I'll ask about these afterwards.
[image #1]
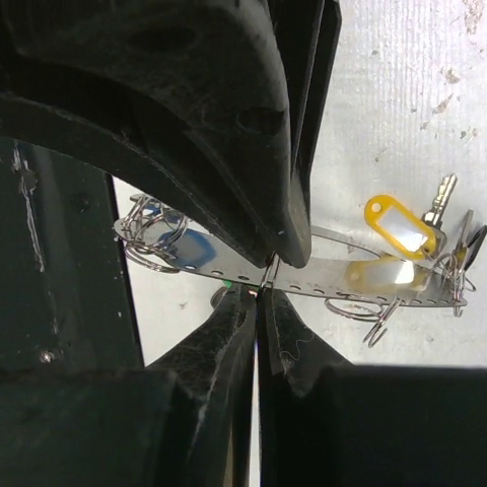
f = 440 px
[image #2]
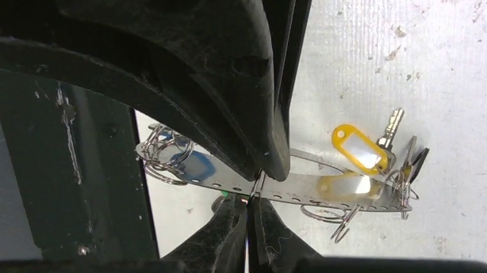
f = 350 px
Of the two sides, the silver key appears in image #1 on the right.
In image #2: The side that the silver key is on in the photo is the right.
